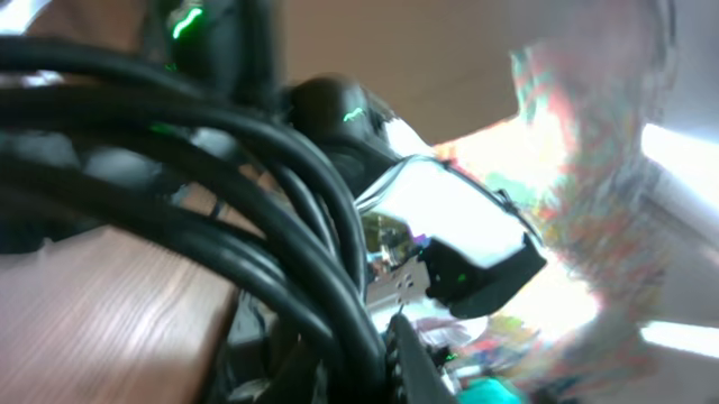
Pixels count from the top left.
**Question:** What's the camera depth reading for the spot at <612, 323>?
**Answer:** 323 centimetres

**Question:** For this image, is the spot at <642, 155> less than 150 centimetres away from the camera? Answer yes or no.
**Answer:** no

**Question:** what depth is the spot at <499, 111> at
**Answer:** 90 centimetres

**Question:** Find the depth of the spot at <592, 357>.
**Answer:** 343 centimetres

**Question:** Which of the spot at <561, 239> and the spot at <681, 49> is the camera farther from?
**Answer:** the spot at <561, 239>

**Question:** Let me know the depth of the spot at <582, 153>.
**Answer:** 259 centimetres

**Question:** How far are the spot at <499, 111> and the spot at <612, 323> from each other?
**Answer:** 329 centimetres

